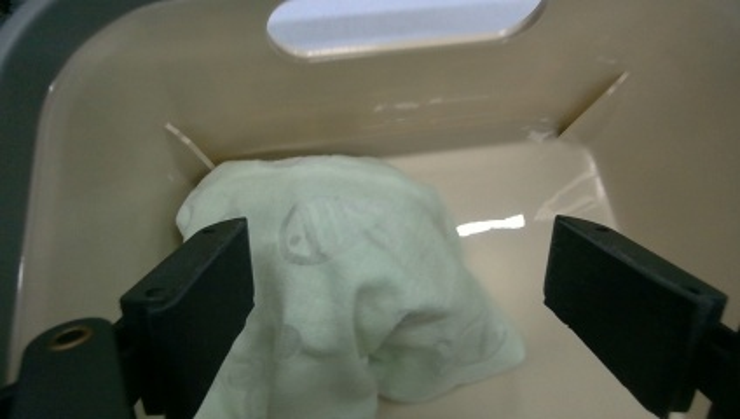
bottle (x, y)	No bottle visible
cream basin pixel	(112, 157)
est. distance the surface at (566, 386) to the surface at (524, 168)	10.3 cm
